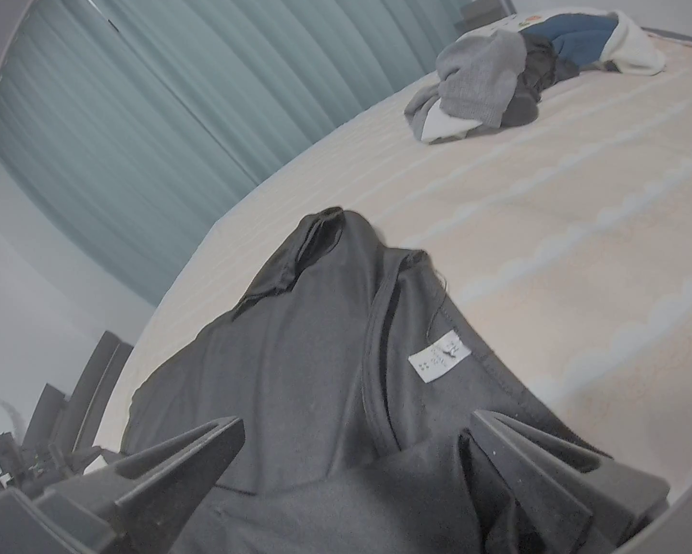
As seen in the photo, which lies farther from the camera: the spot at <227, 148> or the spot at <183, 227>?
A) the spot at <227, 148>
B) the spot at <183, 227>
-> B
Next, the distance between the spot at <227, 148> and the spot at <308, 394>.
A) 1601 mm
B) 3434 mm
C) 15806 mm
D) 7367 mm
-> A
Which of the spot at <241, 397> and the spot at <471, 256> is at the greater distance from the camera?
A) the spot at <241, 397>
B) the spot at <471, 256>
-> A
